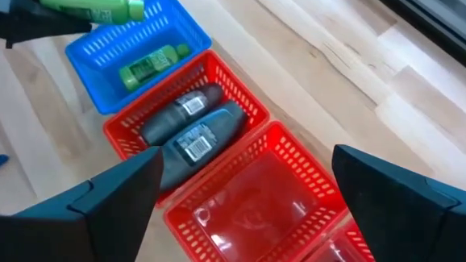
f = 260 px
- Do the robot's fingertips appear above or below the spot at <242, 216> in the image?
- above
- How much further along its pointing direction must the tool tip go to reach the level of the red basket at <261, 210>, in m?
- about 0.149 meters
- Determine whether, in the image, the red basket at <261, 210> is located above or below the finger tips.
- below
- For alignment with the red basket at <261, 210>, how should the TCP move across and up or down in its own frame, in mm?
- 27 millimeters to the right and 151 millimeters down
